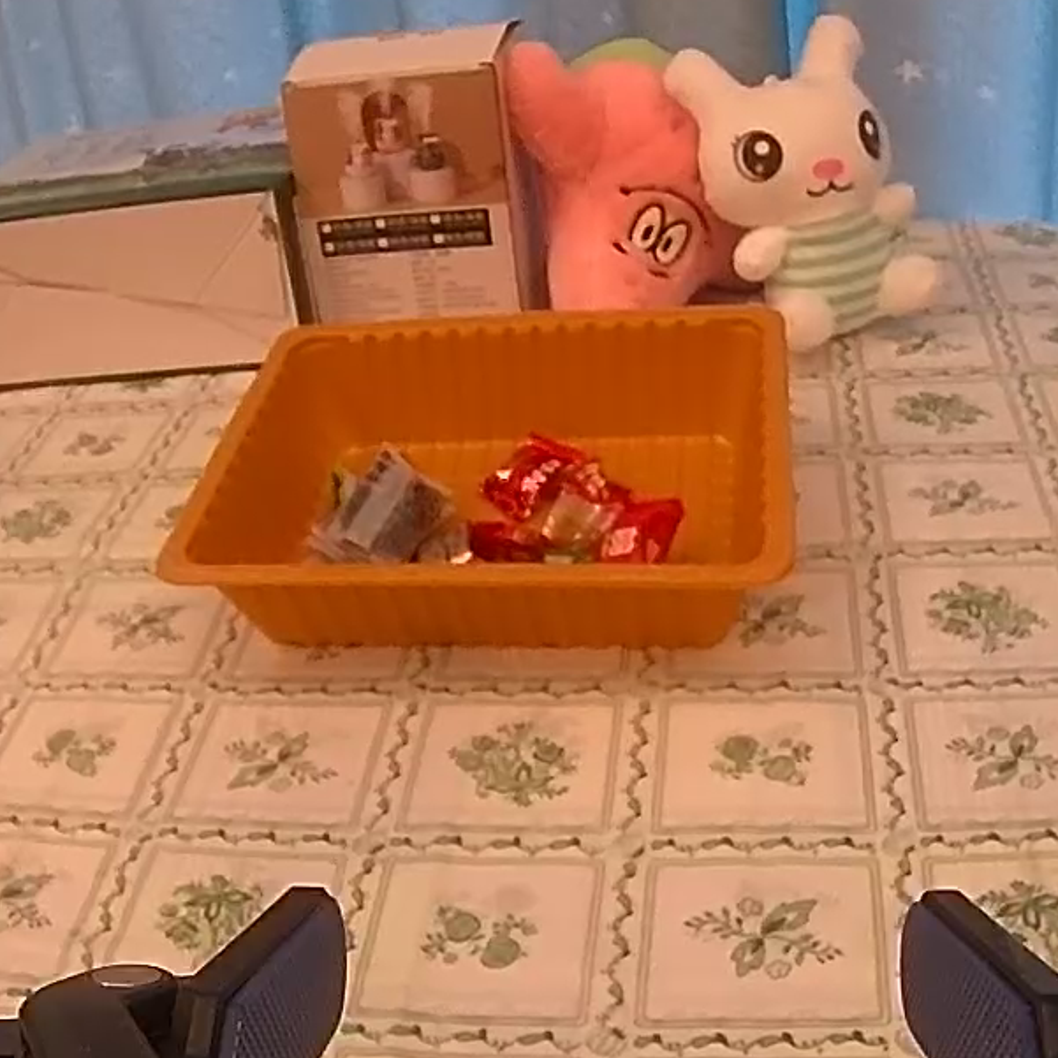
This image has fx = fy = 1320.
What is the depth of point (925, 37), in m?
0.862
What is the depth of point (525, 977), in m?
0.448
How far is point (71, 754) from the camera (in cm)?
55.5
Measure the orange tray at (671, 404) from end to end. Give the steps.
Physical size ≈ 27.4 cm
Endpoints: (196, 489), (790, 474)
Size in pixels = sqrt((790 - 196)^2 + (489 - 474)^2) = 594 px
